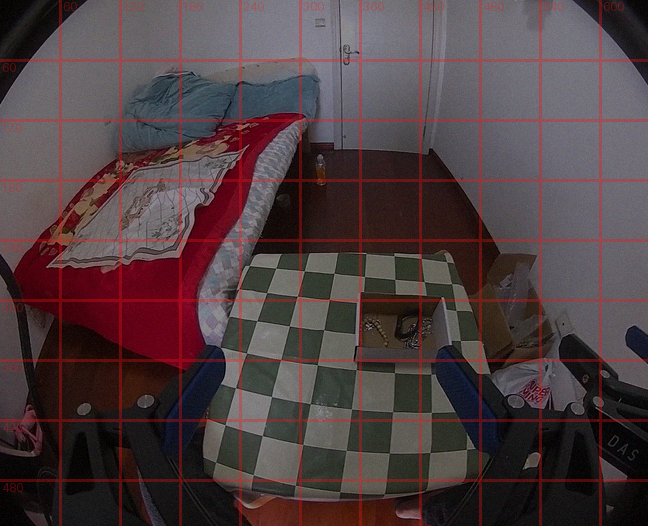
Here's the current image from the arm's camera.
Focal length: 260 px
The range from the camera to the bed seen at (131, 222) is 0.82 m.
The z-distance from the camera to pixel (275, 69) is 1.69 m.
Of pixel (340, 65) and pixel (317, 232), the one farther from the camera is pixel (340, 65).
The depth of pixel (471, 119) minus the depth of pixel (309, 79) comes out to -0.36 m.
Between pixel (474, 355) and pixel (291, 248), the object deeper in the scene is pixel (291, 248).
